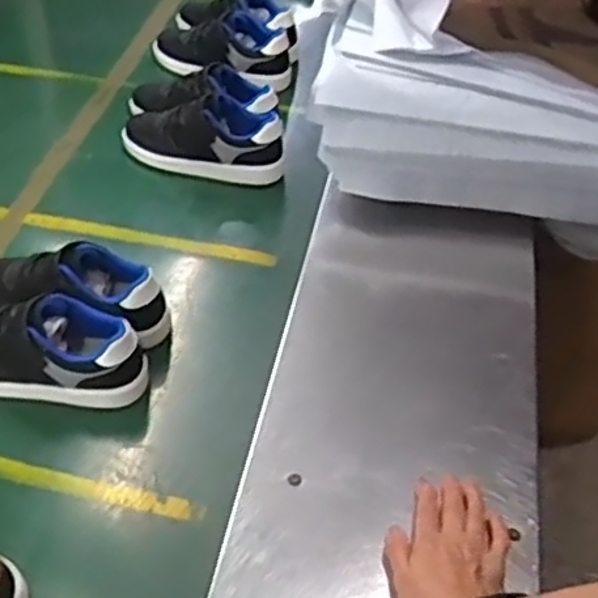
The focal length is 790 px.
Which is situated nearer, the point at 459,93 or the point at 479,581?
the point at 479,581

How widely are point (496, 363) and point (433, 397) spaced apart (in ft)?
0.290

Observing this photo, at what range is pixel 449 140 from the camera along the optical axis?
0.929 metres

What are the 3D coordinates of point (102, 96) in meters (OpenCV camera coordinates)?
(-0.324, -0.335, 1.282)

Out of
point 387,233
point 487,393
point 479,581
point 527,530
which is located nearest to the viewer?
point 479,581

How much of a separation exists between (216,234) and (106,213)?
0.164 m

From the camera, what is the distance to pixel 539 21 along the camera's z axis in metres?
0.942

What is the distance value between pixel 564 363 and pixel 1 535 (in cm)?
114.7

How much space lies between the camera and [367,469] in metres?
0.762

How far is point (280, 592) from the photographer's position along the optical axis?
0.652 metres

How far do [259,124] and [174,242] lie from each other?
0.220 meters

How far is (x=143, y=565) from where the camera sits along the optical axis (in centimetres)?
68.7

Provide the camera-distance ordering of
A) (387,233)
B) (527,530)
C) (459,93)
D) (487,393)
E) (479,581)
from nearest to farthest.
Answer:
(479,581) → (527,530) → (487,393) → (459,93) → (387,233)

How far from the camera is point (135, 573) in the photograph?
683 mm

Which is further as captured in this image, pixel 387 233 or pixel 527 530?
pixel 387 233

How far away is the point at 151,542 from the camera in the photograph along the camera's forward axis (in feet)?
2.303

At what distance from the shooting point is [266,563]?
0.670m

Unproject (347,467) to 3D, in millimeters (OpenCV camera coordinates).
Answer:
(46, 162, 758)

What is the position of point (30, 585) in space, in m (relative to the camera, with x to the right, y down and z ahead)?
(-0.235, 0.251, 0.674)

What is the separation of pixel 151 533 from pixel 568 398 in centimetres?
111.3

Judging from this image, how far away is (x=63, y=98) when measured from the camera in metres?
1.314

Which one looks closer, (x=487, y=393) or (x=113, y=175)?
(x=487, y=393)

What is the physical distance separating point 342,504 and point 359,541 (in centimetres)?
3.9
